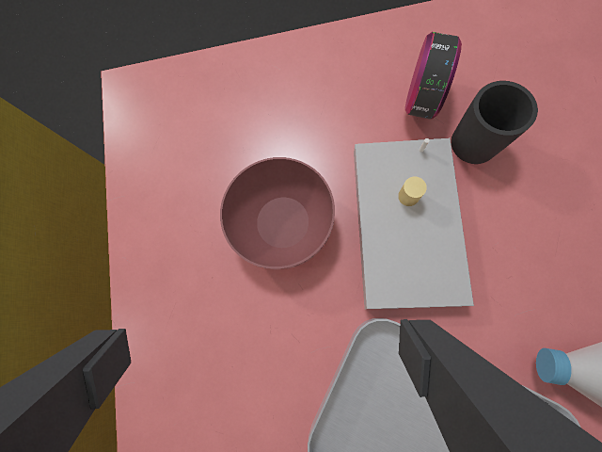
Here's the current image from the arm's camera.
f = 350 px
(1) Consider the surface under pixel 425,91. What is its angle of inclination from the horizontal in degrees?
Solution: approx. 58°
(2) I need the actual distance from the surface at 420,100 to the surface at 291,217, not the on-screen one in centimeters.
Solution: approx. 18.6 cm
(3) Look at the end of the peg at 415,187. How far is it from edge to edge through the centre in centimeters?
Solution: approx. 2.2 cm
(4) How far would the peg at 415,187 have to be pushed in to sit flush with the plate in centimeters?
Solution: approx. 3.0 cm
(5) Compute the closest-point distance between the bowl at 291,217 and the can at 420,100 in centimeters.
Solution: approx. 12.5 cm
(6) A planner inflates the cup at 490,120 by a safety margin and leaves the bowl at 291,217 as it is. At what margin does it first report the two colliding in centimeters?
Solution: approx. 15.4 cm
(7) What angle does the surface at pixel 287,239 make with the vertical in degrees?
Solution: approx. 90°
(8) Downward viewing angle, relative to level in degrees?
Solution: approx. 76°
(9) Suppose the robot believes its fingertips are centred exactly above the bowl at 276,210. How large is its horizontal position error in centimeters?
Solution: approx. 11.1 cm
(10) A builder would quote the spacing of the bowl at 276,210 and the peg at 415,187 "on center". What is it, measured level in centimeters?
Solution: approx. 14.1 cm
